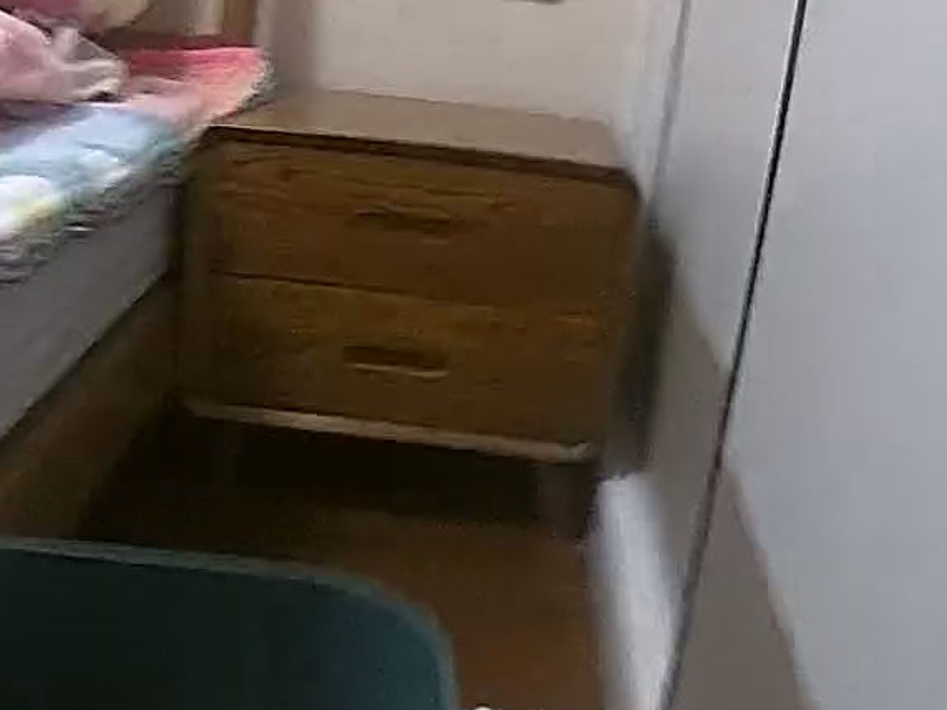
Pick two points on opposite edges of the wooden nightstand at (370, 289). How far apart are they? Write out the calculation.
Actual size ≈ 48.7 cm
Edge pixels: (186, 263), (624, 327)
Size in pixels = √((624 − 186)² + (327 − 263)²) = 443 px
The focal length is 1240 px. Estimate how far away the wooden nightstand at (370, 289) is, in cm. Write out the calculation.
Depth = focal length × actual size ÷ size in pixels = 1240 × 48.7 ÷ 443 = 136.3 cm
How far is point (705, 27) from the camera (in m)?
1.253
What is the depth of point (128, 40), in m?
1.418
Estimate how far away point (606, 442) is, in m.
1.404
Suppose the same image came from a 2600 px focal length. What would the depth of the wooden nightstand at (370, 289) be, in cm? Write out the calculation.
Depth = focal length × actual size ÷ size in pixels = 2600 × 48.7 ÷ 443 = 285.8 cm
